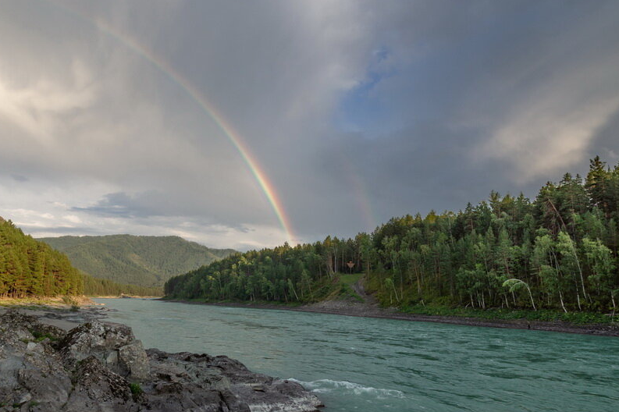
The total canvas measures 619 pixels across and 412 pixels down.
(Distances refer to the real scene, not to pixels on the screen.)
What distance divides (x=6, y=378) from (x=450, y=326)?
73.6 m

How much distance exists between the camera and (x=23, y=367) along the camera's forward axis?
11.8 meters

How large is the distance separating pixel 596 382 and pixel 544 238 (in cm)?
6062

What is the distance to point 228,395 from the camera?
16.2 metres

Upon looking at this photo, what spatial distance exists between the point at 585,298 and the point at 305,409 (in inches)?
2820

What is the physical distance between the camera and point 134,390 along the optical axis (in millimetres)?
13978

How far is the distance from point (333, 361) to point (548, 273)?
59610 mm

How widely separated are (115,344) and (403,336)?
45420 mm

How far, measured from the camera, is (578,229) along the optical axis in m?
86.7

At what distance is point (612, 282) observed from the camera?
225 ft

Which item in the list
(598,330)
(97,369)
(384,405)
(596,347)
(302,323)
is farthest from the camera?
(302,323)

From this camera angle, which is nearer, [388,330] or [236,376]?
[236,376]

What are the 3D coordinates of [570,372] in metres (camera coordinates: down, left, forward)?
(13.31, -20.01, 31.19)

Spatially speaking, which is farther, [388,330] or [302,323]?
[302,323]

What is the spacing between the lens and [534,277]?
83390 mm

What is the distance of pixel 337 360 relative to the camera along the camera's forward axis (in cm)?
3277

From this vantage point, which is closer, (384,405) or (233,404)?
(233,404)

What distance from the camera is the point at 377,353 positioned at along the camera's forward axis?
122ft

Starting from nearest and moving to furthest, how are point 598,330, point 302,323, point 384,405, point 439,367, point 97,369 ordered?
point 97,369
point 384,405
point 439,367
point 598,330
point 302,323

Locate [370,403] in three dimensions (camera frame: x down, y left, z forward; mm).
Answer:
(11148, -3222, 20522)

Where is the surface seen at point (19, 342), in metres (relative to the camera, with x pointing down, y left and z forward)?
(5.40, 11.46, 12.65)

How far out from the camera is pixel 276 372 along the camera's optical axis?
2692 centimetres

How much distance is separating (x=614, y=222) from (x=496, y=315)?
2821 cm
